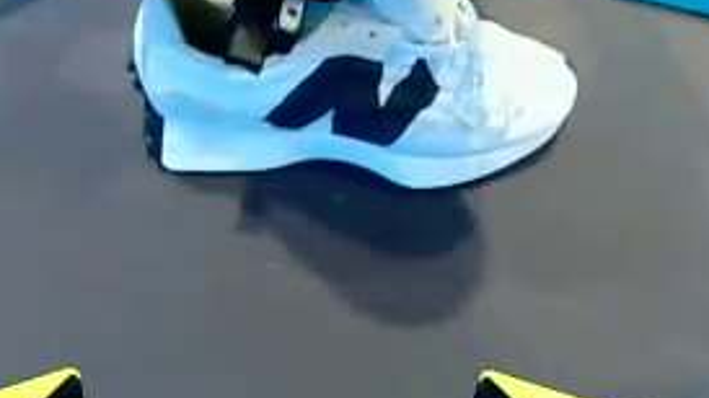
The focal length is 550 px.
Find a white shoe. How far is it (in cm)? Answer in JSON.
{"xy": [451, 91], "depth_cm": 30.8}
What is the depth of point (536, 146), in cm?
32.8
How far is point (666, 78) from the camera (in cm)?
40.7
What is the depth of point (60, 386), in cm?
10.3
